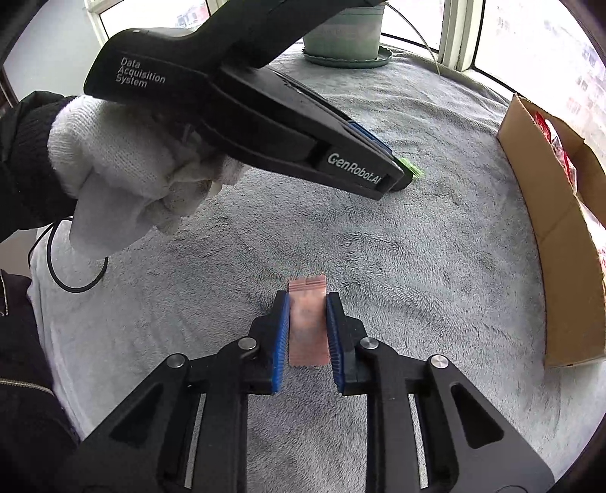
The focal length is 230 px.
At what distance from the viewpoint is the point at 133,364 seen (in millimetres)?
112

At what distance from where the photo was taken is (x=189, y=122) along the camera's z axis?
0.051 m

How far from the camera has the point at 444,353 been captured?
0.101 meters

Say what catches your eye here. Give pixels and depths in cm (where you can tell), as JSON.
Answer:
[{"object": "small pink candy packet", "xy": [307, 325], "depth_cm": 11.3}, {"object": "box", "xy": [561, 242]}, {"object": "black cable", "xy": [75, 289]}]

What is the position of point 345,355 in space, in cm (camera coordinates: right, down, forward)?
(1.4, 4.0, 7.2)

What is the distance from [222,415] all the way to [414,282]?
11.8cm

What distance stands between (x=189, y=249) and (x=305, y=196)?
9.1cm

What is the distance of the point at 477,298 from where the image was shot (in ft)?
0.370

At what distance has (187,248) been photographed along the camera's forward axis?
0.151 metres

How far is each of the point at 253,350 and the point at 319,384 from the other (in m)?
0.053

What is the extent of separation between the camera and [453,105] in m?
0.212

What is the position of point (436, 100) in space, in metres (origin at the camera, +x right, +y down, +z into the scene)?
(0.164, -0.172, 0.217)

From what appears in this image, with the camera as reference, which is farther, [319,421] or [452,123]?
[452,123]

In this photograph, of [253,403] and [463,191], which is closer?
[253,403]

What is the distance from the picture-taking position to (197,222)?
16.1 cm

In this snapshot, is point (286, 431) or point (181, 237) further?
point (181, 237)

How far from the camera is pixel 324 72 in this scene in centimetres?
26.8

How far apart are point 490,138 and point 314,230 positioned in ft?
0.753
